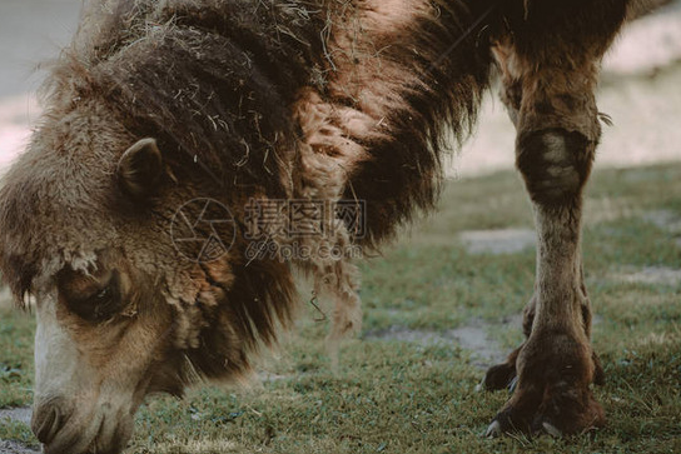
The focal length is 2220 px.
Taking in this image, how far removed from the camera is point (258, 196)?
6.72 metres

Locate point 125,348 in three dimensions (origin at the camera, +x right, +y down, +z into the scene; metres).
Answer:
(-0.65, 0.37, 6.65)

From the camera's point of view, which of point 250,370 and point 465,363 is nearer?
point 250,370

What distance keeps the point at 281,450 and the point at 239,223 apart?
82 cm

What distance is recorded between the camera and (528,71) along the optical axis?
794cm

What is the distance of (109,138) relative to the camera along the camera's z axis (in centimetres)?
654

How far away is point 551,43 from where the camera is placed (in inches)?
301

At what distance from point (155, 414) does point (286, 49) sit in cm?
190

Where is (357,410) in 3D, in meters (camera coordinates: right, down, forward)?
(0.06, 0.66, 7.92)

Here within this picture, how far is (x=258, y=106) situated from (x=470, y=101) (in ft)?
4.08

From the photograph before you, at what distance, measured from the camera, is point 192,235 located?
6.67 meters

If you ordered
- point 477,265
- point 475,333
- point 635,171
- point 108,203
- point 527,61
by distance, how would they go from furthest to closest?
point 635,171 → point 477,265 → point 475,333 → point 527,61 → point 108,203

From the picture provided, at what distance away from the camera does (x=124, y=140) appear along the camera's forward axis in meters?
6.55

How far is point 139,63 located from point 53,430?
1114 mm

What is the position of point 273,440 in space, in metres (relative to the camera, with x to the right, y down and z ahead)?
(-0.22, 0.71, 7.37)

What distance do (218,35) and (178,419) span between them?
5.95 ft

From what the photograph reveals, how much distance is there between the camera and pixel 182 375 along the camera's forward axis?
7030 mm

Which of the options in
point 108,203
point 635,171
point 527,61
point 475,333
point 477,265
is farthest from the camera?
point 635,171

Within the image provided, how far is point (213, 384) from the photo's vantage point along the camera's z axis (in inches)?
283

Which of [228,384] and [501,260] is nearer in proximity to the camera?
[228,384]

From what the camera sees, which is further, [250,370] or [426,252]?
[426,252]

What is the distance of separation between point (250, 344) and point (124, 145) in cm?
94

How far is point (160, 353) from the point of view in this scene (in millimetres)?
6809
